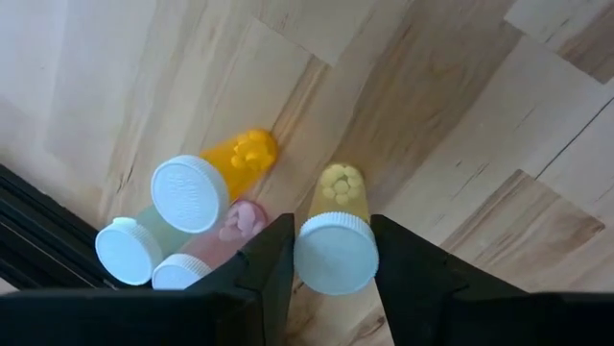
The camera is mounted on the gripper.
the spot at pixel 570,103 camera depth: 12.2 cm
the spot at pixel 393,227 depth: 9.2 cm
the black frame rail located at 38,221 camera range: 20.8 cm
